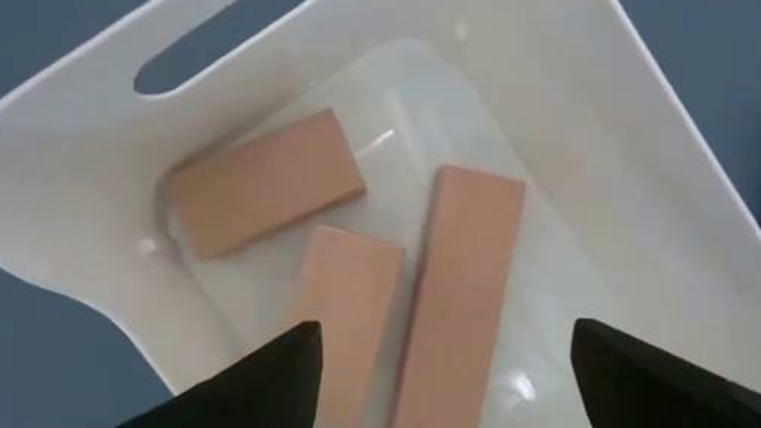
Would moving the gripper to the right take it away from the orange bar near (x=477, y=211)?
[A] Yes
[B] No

[B]

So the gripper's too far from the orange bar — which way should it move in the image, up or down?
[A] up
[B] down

[A]

